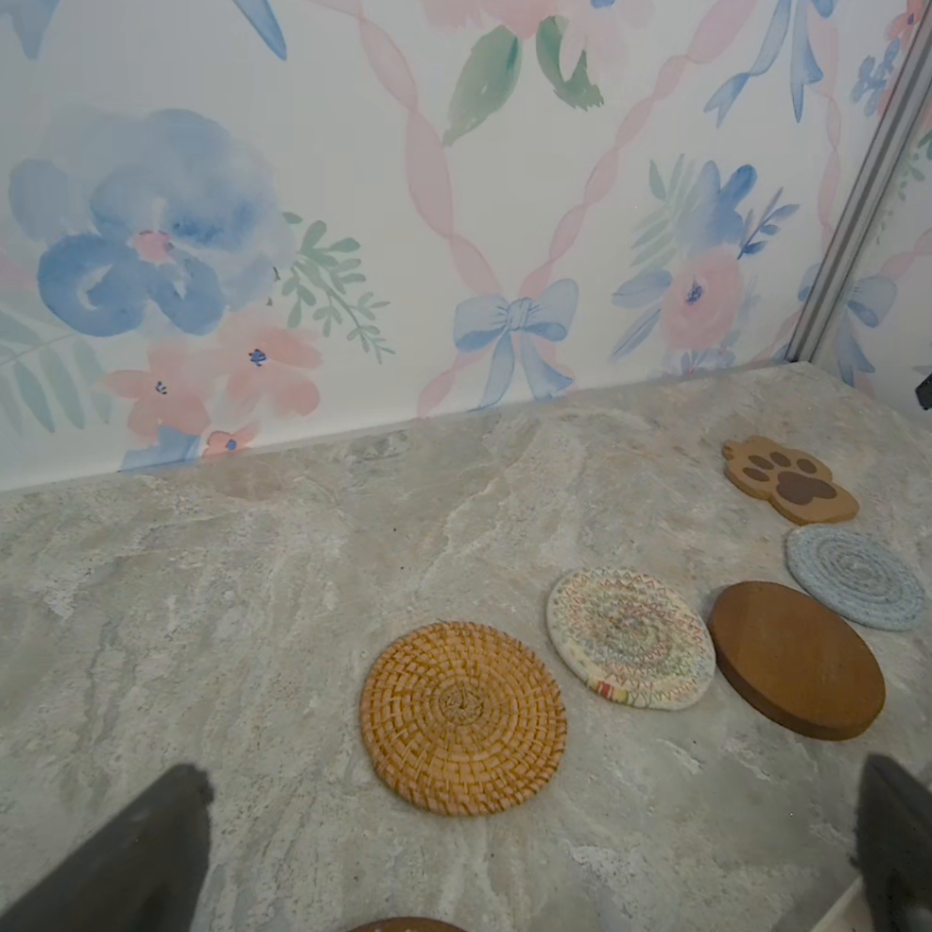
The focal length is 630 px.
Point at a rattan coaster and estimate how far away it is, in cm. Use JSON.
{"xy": [463, 715], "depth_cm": 32.6}
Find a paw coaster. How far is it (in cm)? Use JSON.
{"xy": [778, 474], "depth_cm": 58.7}
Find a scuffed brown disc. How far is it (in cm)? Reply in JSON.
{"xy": [797, 664], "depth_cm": 39.4}
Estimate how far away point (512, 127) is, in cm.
51.1
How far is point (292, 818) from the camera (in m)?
0.275
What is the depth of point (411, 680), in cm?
33.8
